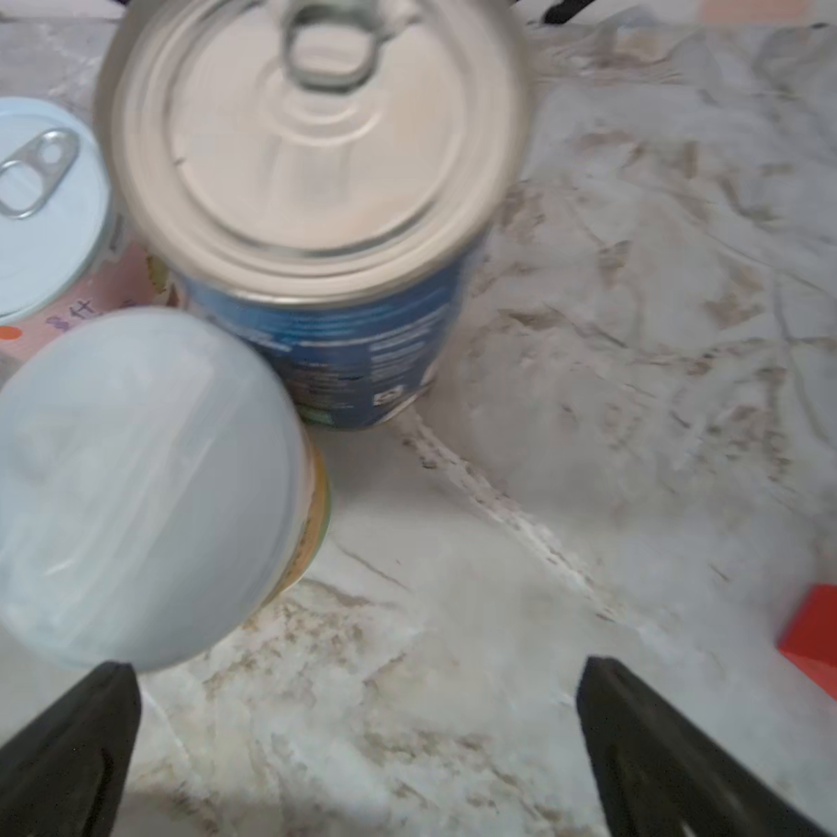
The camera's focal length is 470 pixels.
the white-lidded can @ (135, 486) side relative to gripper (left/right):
left
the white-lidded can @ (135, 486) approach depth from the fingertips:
21 mm
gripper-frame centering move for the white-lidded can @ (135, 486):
left: 49 mm; up: 30 mm
